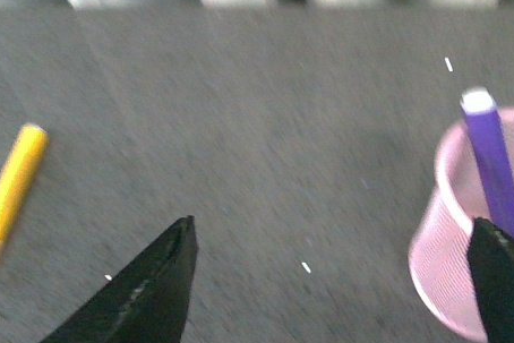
remaining stroke from the gripper tips to the purple pen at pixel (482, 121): 4.2in
the purple pen side relative to gripper (left/right): right
